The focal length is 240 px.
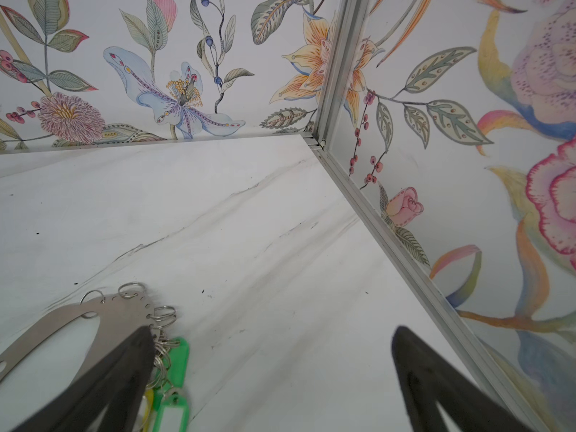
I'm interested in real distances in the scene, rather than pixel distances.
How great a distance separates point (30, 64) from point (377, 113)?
530 mm

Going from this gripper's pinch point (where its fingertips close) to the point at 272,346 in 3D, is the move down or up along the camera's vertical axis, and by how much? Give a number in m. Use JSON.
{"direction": "down", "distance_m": 0.064}

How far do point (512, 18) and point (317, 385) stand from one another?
358 millimetres

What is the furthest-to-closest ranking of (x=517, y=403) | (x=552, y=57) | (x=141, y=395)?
(x=517, y=403) > (x=552, y=57) > (x=141, y=395)

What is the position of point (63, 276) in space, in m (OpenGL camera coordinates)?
(-0.230, -0.058, -0.233)

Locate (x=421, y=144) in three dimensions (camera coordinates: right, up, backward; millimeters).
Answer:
(182, 93, -341)

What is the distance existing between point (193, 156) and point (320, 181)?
0.716 feet

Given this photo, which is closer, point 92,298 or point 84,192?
point 92,298

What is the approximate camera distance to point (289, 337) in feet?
0.760

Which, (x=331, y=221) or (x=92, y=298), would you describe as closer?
(x=92, y=298)

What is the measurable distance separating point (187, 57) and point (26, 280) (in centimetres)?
35.3

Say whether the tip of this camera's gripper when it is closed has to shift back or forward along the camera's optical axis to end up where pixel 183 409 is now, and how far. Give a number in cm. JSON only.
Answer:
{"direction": "forward", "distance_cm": 8.6}

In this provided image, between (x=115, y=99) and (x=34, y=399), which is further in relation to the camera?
(x=115, y=99)

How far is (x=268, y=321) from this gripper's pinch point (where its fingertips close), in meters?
0.151

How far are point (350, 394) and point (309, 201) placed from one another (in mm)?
221

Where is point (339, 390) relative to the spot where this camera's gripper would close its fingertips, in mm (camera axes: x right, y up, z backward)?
(50, -89, -114)

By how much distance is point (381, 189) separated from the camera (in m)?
0.425

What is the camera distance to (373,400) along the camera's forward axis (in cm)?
21.0

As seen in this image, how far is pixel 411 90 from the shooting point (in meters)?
0.343

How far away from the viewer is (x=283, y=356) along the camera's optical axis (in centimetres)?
22.0

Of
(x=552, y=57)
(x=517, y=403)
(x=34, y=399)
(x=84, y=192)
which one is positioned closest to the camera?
(x=34, y=399)

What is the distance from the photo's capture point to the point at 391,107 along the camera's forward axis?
379 mm

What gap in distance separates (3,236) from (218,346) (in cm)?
27.3

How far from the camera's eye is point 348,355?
0.756ft

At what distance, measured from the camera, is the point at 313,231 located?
325mm

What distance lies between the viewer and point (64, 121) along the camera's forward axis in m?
0.372

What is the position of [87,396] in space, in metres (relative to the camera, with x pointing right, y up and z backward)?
(-0.053, -0.044, -0.062)
